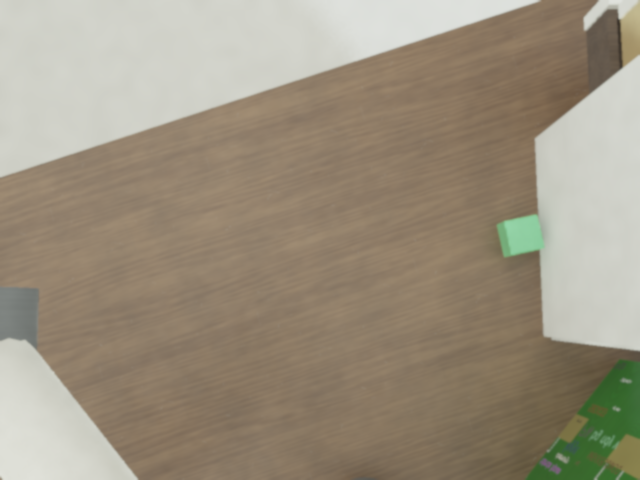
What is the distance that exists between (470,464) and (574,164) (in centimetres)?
31.8

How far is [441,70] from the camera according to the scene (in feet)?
2.850

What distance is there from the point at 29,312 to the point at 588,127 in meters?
0.466

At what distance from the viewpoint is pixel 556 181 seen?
789mm

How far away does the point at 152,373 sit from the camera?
841 mm

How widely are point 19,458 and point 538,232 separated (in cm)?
55.5

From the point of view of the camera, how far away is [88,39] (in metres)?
1.841

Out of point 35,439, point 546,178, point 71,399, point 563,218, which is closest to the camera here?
point 35,439

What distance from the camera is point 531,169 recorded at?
86.0 centimetres

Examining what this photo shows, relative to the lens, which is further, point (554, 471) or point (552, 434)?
point (552, 434)

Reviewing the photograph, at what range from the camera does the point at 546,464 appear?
2.654 feet

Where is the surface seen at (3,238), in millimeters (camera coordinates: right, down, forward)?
(-326, -2, 853)

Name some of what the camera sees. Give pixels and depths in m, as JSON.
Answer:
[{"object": "block", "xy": [520, 235], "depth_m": 0.820}]

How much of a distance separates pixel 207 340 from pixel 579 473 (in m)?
0.376

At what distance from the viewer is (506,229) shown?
0.820m

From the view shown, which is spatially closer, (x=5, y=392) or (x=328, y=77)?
(x=5, y=392)

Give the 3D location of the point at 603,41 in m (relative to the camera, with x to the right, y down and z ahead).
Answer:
(0.248, -0.173, 0.724)

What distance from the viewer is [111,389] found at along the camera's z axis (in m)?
0.840
